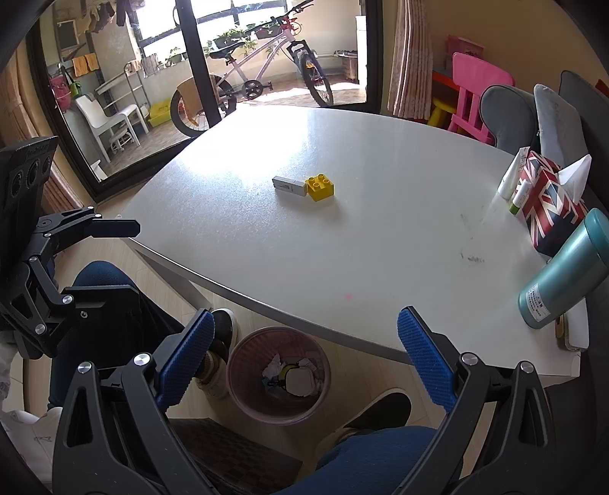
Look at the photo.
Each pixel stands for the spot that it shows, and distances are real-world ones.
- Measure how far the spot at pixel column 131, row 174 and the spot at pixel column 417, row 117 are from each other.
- 1.973 metres
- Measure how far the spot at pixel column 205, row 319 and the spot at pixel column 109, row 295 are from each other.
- 0.068 metres
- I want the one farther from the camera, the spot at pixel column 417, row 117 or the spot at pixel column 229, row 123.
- The spot at pixel column 417, row 117
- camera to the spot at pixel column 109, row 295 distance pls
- 0.100 metres
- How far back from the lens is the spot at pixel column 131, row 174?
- 1.275 metres
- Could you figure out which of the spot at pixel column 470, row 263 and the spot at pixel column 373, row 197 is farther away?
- The spot at pixel column 373, row 197
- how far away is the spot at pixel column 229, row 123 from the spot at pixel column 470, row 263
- 0.659 metres
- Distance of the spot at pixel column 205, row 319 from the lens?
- 0.101 metres
